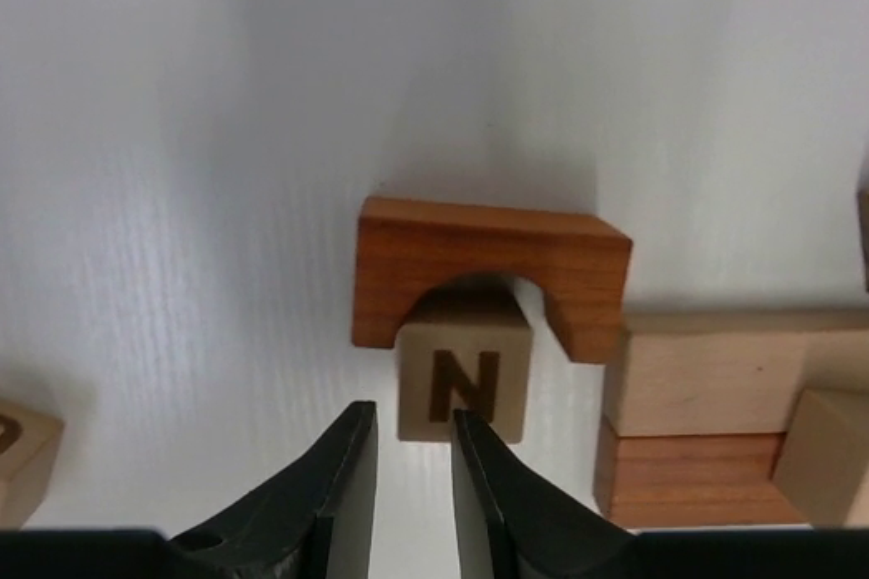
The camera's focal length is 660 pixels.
Prompt: How far do the fingertips need to slide left or right to match up with the pale lettered cube at pixel column 859, row 458? A rough figure will do.
Response: Right 0.10 m

Prompt: hand lined up w/ the small cube at pixel column 465, row 342 to within 0.05 m?
Response: Yes

Prompt: Determine whether the gripper is lined up with the reddish arch block to a tolerance of 0.02 m.
Response: No

Prompt: How much distance separates the camera from the pale lettered cube at pixel column 859, row 458? A rough figure will do.
Response: 0.15 m

